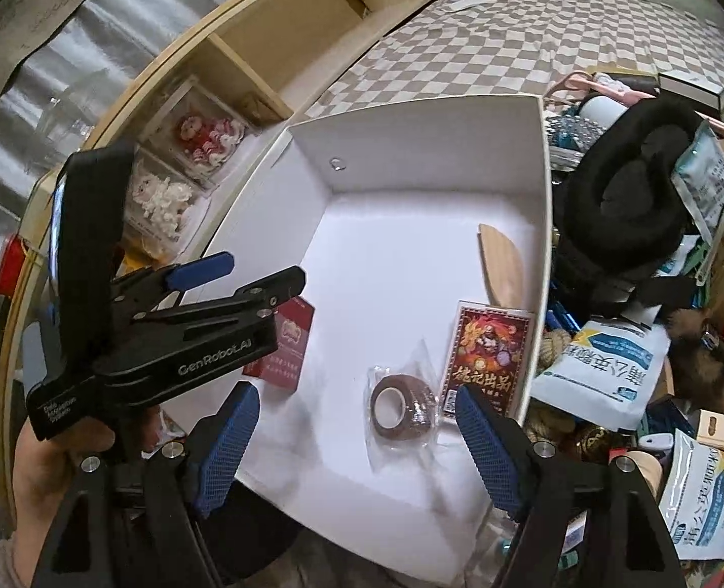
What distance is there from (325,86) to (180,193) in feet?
1.20

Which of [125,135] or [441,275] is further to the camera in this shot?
[125,135]

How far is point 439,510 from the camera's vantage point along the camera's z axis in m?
0.18

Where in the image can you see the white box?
(544, 199)

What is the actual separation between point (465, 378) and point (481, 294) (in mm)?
80

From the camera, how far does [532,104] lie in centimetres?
17.9

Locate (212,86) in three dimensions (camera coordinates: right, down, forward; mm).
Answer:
(-291, -411, 463)

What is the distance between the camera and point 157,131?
1.453 ft

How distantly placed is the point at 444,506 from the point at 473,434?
0.14m

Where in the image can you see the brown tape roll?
(403, 405)

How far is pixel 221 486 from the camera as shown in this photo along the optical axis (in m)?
0.07

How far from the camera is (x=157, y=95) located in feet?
1.27

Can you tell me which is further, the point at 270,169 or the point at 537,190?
the point at 270,169

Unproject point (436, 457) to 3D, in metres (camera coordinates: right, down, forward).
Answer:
(0.056, 0.121, 0.206)

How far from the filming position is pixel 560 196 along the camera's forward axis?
17.7 centimetres

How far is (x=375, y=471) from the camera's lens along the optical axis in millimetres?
220

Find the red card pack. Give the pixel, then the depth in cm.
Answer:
(489, 352), 19.8 cm

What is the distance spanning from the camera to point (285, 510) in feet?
0.39

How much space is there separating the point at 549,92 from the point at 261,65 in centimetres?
69.9

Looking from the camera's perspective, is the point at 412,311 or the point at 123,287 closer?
the point at 123,287
